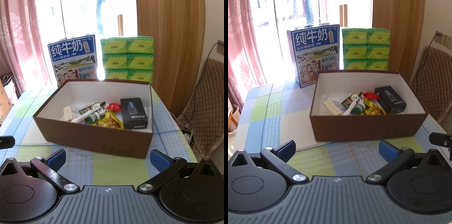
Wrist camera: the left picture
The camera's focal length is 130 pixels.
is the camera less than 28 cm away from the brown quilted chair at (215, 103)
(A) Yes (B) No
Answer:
(B)
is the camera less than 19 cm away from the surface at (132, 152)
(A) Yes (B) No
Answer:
(B)
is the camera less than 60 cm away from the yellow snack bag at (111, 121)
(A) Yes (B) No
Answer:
(A)
